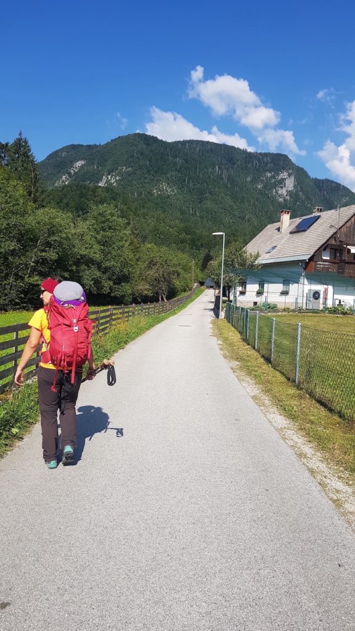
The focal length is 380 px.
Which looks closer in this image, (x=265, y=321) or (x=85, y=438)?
(x=85, y=438)

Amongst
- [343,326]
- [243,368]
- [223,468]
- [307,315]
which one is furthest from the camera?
[307,315]

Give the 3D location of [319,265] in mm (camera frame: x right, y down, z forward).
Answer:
(13560, -4736, 36688)

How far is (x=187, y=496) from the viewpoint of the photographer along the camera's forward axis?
3.51 meters

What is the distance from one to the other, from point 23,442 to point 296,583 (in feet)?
11.8

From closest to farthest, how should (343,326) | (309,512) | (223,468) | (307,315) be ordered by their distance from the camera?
(309,512), (223,468), (343,326), (307,315)

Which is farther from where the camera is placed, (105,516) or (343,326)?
(343,326)

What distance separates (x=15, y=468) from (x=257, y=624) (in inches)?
115

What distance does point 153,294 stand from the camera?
6331cm

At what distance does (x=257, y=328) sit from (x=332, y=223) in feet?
96.3

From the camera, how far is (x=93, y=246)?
47969 mm

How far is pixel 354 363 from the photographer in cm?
895

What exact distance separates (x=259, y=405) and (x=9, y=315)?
23873 mm

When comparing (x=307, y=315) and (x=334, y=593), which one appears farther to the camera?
(x=307, y=315)

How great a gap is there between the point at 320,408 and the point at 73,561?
16.9 feet

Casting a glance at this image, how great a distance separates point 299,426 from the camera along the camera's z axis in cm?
577

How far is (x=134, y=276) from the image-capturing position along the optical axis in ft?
191

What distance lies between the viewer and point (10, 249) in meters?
29.8

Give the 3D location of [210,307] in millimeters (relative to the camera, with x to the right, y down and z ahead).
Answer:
(4145, -1046, 48312)

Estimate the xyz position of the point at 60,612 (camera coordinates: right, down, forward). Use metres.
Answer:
(-0.66, 1.67, 2.16)

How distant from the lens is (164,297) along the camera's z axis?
63375 millimetres

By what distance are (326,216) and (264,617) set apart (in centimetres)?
4255

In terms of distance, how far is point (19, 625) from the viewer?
207 cm
